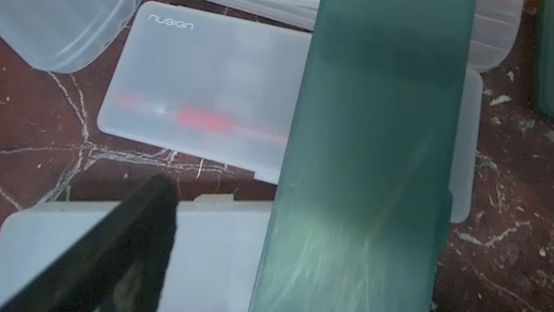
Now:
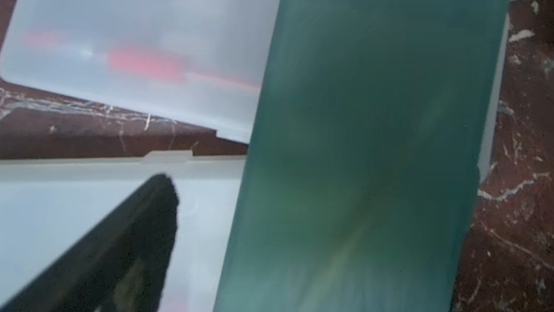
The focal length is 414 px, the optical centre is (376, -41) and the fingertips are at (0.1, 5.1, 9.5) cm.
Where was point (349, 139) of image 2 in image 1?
[352, 172]
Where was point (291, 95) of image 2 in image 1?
[311, 138]
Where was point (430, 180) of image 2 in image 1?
[413, 202]
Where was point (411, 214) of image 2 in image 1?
[399, 231]
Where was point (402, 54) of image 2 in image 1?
[392, 104]
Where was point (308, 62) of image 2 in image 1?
[323, 110]
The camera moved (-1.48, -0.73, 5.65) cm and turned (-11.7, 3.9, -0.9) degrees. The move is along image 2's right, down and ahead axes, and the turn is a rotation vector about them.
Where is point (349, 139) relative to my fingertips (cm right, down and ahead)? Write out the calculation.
Match in image 1: (352, 172)
Lens distortion: small, but non-square pixels can throw off triangulation
Depth ≈ 12.6 cm
Right of the camera ≈ -0.8 cm
Down from the camera ≈ 5.1 cm
Offset = (right, down, depth) - fingertips = (-0.8, 5.1, 12.6) - (0.1, 5.1, 9.5) = (-0.9, 0.0, 3.1) cm
Between the fingers? no
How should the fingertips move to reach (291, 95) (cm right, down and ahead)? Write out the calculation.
Match in image 1: (311, 138)
Lens distortion: small, but non-square pixels can throw off triangulation
Depth ≈ 12.6 cm
Right of the camera ≈ -2.6 cm
Down from the camera ≈ 3.9 cm
Offset = (right, down, depth) - fingertips = (-2.6, 3.9, 12.6) - (0.1, 5.1, 9.5) = (-2.7, -1.2, 3.1) cm
Between the fingers? no
